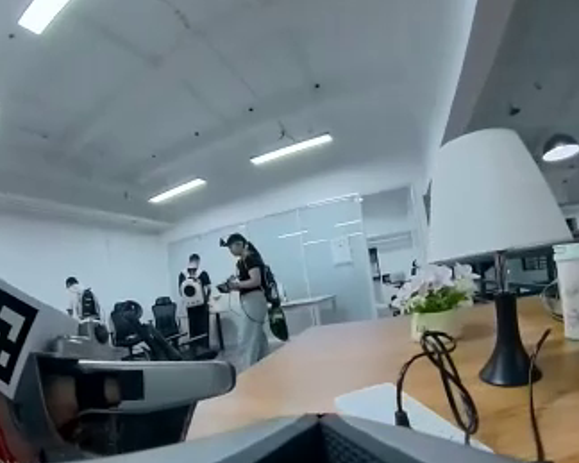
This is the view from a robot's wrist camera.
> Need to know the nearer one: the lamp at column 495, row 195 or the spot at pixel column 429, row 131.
The closer one is the lamp at column 495, row 195.
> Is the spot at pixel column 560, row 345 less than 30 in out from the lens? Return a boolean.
true
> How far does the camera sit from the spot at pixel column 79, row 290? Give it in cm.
Its depth is about 331.4 cm.
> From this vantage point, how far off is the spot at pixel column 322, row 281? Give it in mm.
About 4342 mm.
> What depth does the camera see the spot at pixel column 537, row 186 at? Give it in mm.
I'd say 258 mm.
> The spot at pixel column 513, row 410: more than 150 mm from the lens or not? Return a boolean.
true
